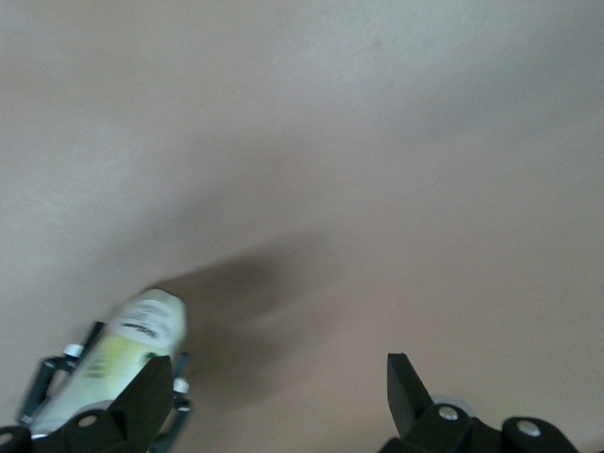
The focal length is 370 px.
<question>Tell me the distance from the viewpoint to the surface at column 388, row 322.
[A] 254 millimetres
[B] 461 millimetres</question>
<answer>[B]</answer>
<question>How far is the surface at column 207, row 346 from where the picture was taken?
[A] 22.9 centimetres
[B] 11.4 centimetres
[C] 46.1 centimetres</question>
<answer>[C]</answer>
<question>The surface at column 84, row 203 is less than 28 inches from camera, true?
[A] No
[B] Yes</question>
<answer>[B]</answer>
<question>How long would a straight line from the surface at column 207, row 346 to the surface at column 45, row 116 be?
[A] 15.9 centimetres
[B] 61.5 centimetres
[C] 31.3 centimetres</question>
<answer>[C]</answer>
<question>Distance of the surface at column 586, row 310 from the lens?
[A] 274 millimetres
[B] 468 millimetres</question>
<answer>[B]</answer>
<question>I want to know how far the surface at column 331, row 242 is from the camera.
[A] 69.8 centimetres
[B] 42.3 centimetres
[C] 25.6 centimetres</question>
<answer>[B]</answer>
